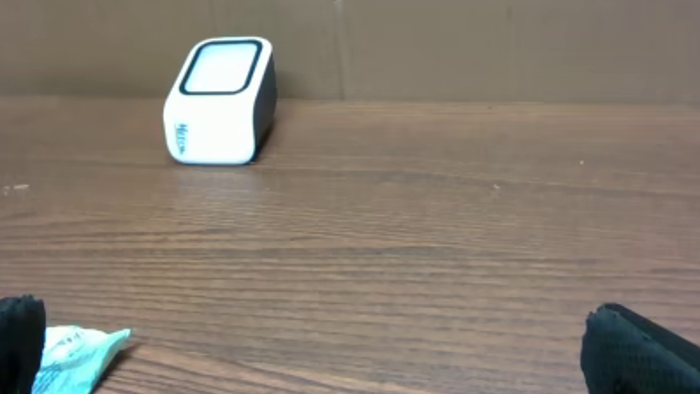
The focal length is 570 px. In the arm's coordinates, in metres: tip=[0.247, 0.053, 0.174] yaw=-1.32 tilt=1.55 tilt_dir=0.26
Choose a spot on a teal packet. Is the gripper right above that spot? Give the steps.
Teal packet: at (78, 352)
Where the gripper would land: below the picture
Offset right in the picture ≈ -0.156 m
Offset up in the picture ≈ 0.166 m
Picture right, in the arm's axes = (cos(yaw), sin(yaw)) = (cos(-1.32), sin(-1.32)) = (0.248, -0.969)
Picture up, in the arm's axes = (-sin(yaw), cos(yaw)) = (0.969, 0.248)
Move = offset right × picture right + offset up × picture up = -0.156 × (0.248, -0.969) + 0.166 × (0.969, 0.248) = (0.122, 0.192) m
Goal = tip + move = (0.247, 0.053) + (0.122, 0.192) = (0.369, 0.245) m
Length of the move = √(0.122² + 0.192²) = 0.227 m
Lined up (within 0.02 m)? 0.227 ≥ 0.02, so no
